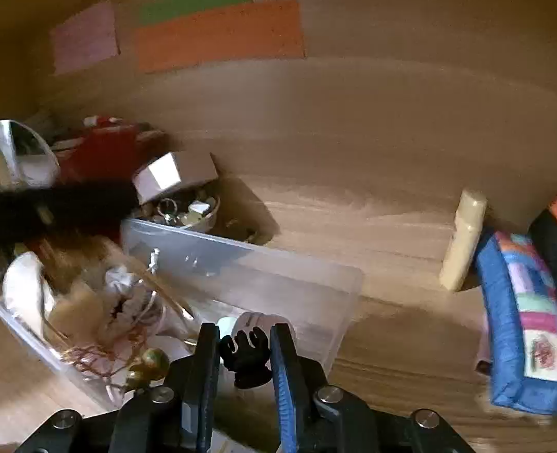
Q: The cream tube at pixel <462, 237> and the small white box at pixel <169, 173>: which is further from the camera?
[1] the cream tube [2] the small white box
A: [2]
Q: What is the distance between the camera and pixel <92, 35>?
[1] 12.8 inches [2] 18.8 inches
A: [1]
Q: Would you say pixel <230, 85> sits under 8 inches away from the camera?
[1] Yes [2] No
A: [2]
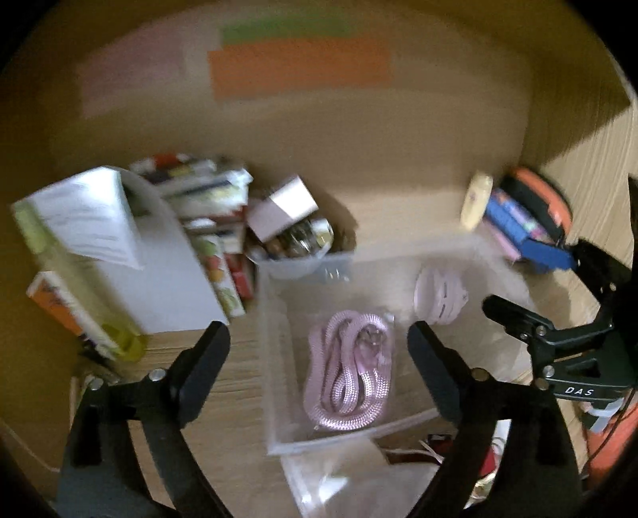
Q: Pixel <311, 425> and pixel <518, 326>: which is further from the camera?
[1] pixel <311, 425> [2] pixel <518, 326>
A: [1]
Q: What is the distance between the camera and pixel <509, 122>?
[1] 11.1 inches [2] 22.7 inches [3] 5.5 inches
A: [1]
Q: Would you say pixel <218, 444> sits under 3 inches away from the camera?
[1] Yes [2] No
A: [2]
